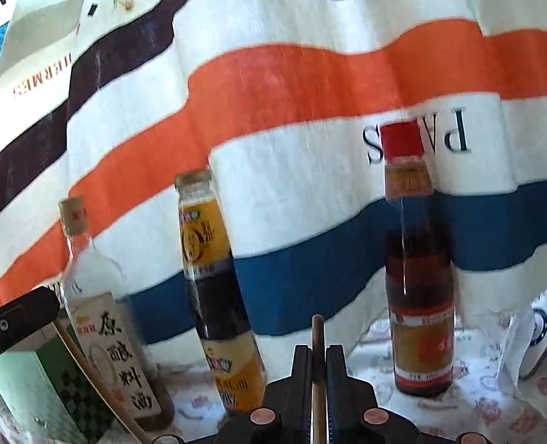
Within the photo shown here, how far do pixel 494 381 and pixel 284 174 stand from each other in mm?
284

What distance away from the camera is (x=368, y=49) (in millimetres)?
257

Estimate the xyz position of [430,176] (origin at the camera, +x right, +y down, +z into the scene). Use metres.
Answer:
(0.129, -0.042, 0.240)

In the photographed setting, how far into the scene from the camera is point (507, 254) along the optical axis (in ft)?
0.656

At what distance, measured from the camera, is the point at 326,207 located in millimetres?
225

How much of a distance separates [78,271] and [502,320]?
1.411 feet

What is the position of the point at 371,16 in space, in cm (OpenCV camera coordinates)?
(8.2, -20.1, 24.4)

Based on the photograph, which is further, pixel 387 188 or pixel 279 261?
pixel 387 188

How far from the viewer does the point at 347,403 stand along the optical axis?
78mm

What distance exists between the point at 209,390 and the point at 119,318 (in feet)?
0.503

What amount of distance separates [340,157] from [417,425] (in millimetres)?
241

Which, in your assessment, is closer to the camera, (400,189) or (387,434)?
(387,434)

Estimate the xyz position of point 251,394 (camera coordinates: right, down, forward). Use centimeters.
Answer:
(-2.5, 16.1, 26.6)

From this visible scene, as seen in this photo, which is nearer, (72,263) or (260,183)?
(260,183)

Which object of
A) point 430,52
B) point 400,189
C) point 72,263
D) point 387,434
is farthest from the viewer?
point 72,263

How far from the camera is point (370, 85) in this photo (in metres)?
0.261

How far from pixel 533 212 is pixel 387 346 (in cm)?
22.1

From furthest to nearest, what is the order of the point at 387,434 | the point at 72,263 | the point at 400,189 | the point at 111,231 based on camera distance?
1. the point at 111,231
2. the point at 72,263
3. the point at 400,189
4. the point at 387,434

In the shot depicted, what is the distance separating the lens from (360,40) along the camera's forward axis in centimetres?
25.6

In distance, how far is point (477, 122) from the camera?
7.41 inches

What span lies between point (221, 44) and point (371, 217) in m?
0.185

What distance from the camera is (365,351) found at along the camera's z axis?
32.8 centimetres

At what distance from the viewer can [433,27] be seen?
0.186 m
